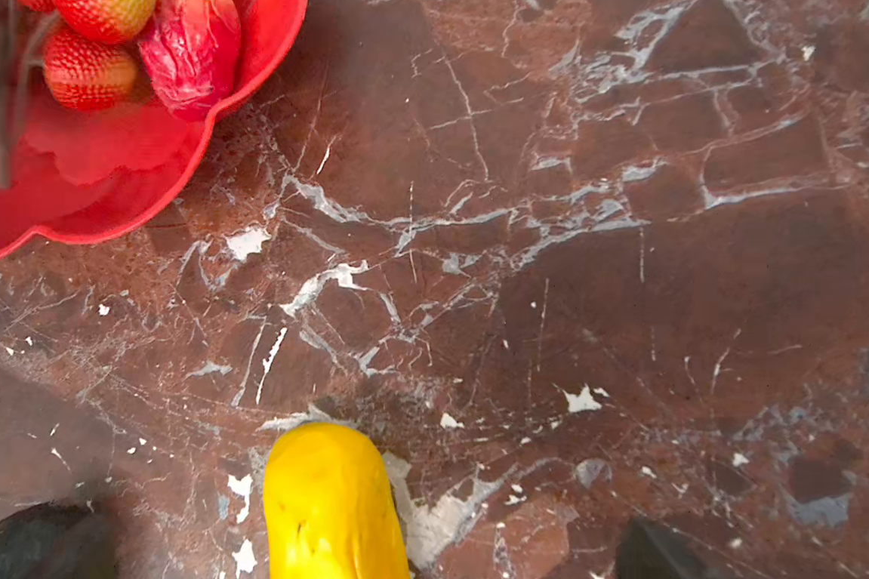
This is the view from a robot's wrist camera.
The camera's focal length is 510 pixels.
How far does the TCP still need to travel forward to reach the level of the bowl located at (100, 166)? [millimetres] 205
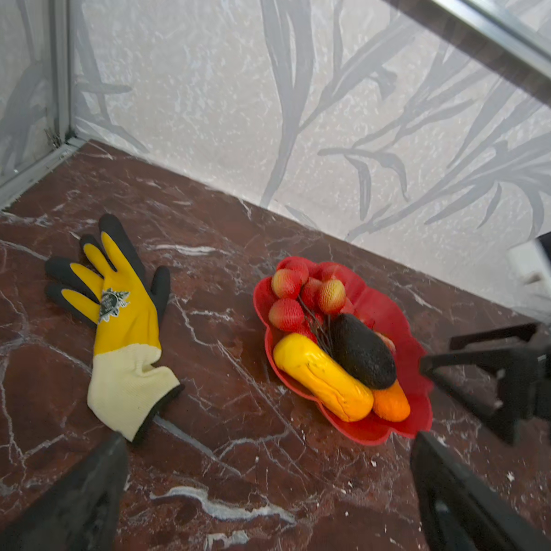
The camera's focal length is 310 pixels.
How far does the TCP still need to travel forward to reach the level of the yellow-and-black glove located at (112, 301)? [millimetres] 200
